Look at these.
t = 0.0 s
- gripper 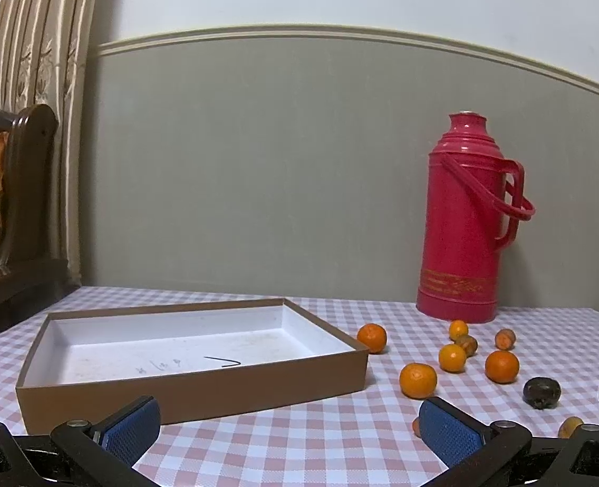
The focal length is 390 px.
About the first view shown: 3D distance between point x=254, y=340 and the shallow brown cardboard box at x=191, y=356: 0.097 meters
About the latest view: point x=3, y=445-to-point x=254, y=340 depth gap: 0.442 meters
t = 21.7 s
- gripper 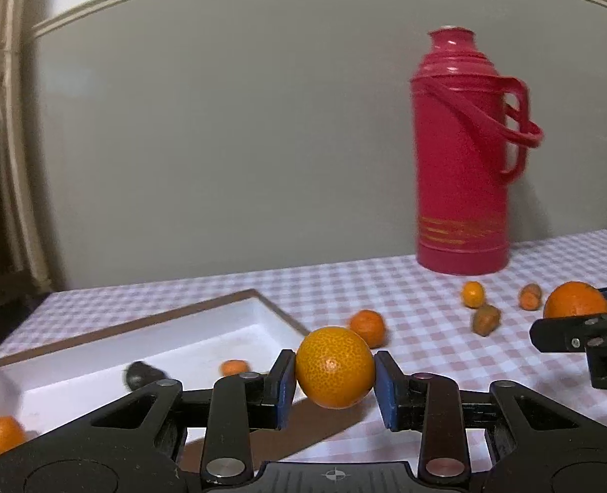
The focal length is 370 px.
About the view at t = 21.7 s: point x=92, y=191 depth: 0.625 meters
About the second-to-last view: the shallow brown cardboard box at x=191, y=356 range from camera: 0.437 meters
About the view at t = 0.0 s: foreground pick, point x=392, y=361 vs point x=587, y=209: Point x=392, y=361
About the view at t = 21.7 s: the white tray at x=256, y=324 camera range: 0.428 meters
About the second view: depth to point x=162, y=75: 0.574 meters
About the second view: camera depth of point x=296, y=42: 0.564 meters
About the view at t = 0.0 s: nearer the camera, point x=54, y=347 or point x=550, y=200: Point x=54, y=347
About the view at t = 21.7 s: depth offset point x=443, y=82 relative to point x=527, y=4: -0.077 meters
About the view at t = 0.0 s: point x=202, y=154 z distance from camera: 0.777 meters
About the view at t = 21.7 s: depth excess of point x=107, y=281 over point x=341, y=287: 0.153 meters
